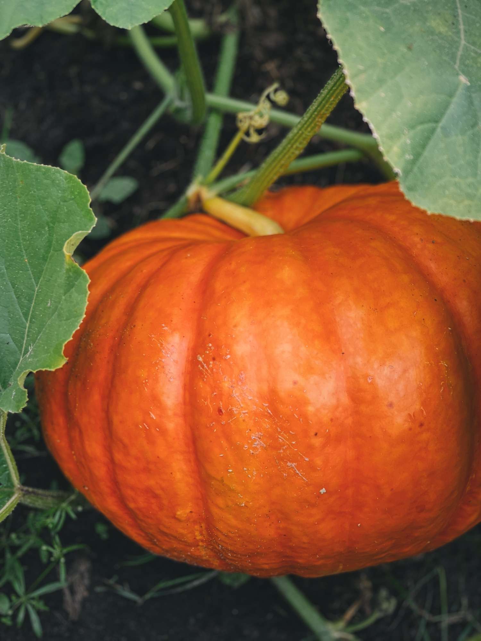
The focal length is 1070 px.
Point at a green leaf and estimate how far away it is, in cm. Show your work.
Pixel: (118, 189)
Edge pixels: (97, 198), (136, 180)
Span in pixels = √((136 - 97)² + (198 - 180)²) = 43 px
Real span ≈ 3.6 cm
Depth = focal length · real span / span in pixels = 1070 · 3.6 / 43 = 89.6 cm
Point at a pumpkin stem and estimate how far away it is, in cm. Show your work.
Pixel: (234, 213)
Edge pixels: (189, 193), (281, 233)
Span in pixels = √((281 - 189)² + (233 - 193)²) = 100 px
Real span ≈ 6.9 cm
Depth = focal length · real span / span in pixels = 1070 · 6.9 / 100 = 73.8 cm
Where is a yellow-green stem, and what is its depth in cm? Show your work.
Pixel: (293, 141)
Edge pixels: (242, 203), (343, 76)
Span in pixels = √((343 - 242)² + (203 - 76)²) = 162 px
Real span ≈ 10.4 cm
Depth = focal length · real span / span in pixels = 1070 · 10.4 / 162 = 68.7 cm
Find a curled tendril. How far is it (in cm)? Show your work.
Pixel: (260, 114)
Edge pixels: (242, 139), (279, 89)
Span in pixels = √((279 - 242)² + (139 - 89)²) = 62 px
Real span ≈ 4.2 cm
Depth = focal length · real span / span in pixels = 1070 · 4.2 / 62 = 72.5 cm
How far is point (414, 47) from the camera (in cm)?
57.7
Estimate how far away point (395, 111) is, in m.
0.569
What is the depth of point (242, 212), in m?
0.727
